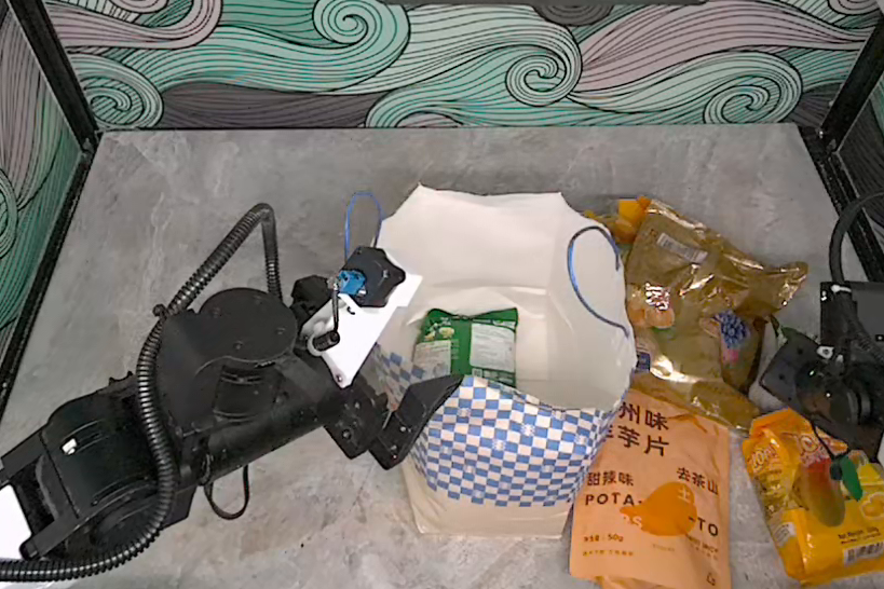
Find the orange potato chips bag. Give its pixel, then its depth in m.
(660, 464), 0.869 m
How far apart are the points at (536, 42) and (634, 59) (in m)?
0.153
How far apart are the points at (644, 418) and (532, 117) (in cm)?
52.7
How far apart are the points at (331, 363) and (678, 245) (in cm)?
60.8
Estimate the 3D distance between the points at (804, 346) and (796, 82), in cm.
60.8
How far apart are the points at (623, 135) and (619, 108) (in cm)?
4.5
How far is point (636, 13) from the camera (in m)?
1.136
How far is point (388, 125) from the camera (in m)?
1.284
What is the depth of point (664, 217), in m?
1.032
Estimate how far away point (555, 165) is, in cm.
121.1
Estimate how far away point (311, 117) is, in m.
1.259
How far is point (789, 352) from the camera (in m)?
0.783
